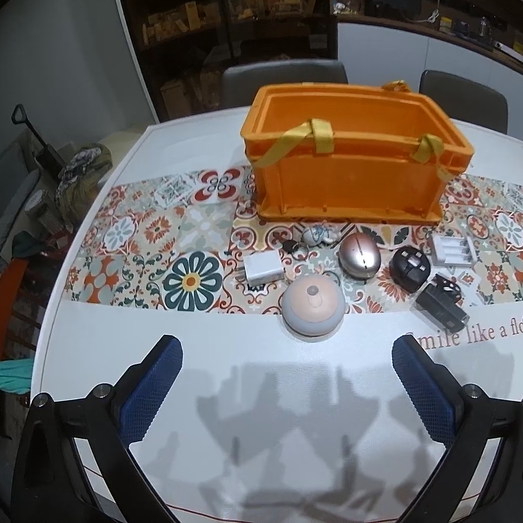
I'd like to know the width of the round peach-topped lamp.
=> Approx. 0.073 metres
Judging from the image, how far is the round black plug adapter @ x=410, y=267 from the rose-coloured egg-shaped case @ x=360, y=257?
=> Approx. 0.066 metres
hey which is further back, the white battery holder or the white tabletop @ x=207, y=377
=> The white battery holder
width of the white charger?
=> Approx. 0.047 metres
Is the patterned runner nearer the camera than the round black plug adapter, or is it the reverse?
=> The round black plug adapter
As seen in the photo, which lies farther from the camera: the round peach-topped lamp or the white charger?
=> The white charger
